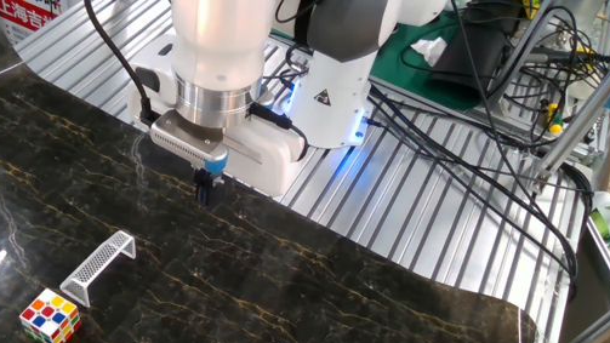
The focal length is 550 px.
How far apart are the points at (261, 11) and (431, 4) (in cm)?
51.6
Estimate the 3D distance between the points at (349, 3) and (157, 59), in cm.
18.7
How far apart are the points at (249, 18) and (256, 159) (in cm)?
15.6
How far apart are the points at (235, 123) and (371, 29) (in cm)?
14.8
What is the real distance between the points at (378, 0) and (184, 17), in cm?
16.2
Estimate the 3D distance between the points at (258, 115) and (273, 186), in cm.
7.7
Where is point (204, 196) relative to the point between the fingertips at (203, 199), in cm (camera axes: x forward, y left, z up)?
-2.1, -0.3, 0.2
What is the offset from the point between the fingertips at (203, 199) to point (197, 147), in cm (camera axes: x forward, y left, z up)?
-9.5, 0.0, 5.3
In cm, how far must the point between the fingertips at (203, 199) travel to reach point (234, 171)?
11.2
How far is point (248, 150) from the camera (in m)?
0.554
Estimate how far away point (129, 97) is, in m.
0.586
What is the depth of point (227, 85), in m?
0.485
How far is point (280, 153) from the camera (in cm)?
53.3
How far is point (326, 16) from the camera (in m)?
0.469
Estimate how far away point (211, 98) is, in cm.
49.5
